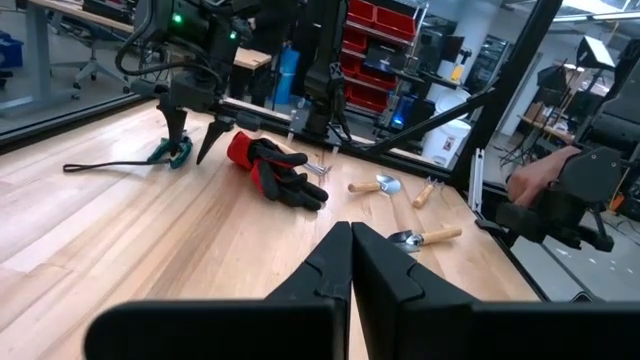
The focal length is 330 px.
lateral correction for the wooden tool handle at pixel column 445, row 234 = right
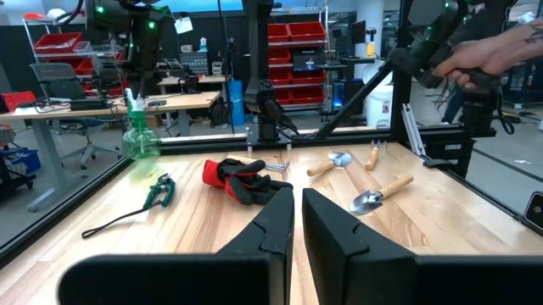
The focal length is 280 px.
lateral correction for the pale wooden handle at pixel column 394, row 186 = right
